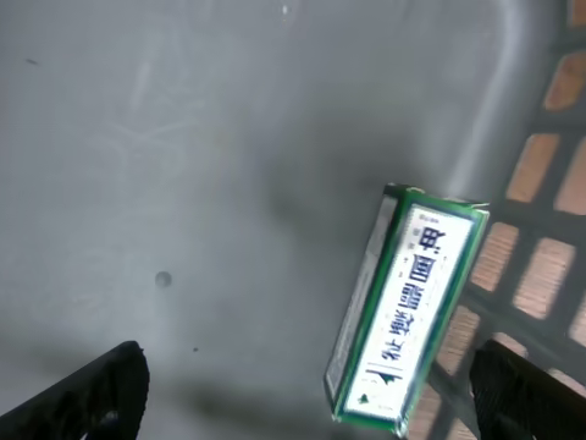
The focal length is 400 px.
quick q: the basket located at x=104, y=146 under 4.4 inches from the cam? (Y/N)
N
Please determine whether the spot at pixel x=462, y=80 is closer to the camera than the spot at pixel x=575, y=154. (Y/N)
N
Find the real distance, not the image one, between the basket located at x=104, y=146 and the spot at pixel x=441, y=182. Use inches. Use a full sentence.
The straight-line distance between the basket located at x=104, y=146 and the spot at pixel x=441, y=182 is 5.2 inches.
